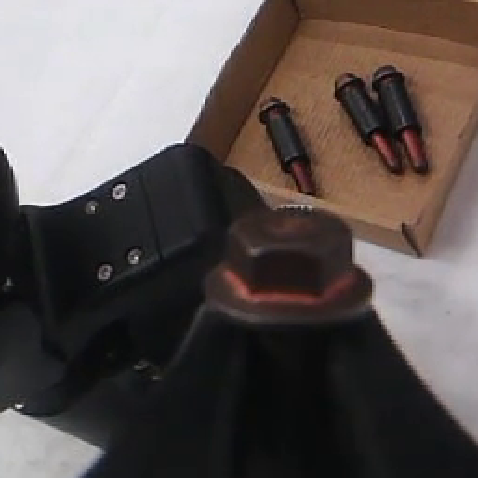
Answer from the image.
Q: Suppose a fan blew on the cardboard box near (320, 26) from the side that faces the centre of the picture. Which way would it get pushed, left or right?
A: Right
Q: In a horizontally flipped, selfie-style version of this photo, is the cardboard box near (320, 26) on the left or right?
A: Left
